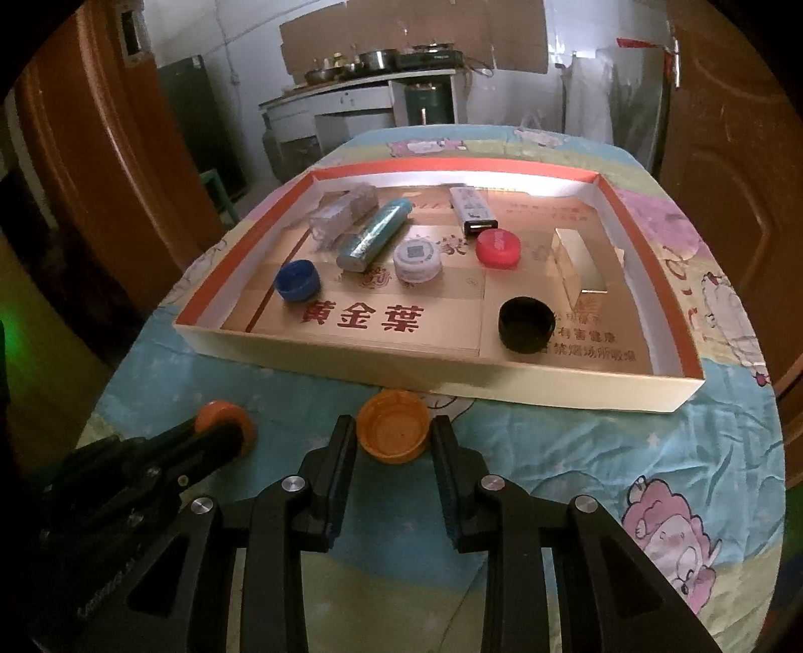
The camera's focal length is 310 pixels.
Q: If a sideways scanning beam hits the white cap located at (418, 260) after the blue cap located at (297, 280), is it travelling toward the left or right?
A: right
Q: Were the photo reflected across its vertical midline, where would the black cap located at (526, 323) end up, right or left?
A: left
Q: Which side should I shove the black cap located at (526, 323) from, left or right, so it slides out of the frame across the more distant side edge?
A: right
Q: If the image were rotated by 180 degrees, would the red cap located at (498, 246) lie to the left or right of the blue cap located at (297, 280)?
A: left
